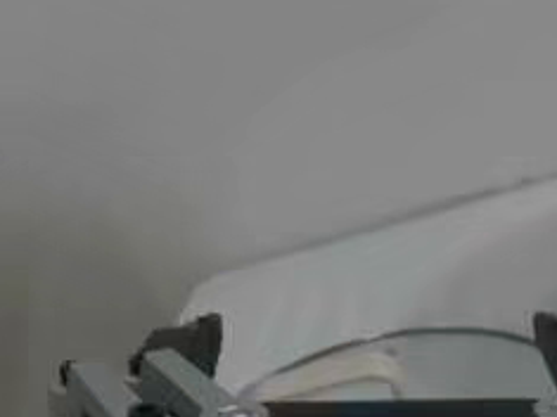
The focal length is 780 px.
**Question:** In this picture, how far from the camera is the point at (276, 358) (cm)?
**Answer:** roughly 58 cm

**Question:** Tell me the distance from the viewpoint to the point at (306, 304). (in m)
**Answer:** roughly 0.65 m

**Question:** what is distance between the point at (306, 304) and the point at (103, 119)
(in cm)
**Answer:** roughly 28 cm

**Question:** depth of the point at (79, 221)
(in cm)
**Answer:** roughly 81 cm

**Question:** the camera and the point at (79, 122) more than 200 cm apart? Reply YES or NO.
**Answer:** NO

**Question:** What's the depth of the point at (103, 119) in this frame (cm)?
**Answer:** roughly 77 cm

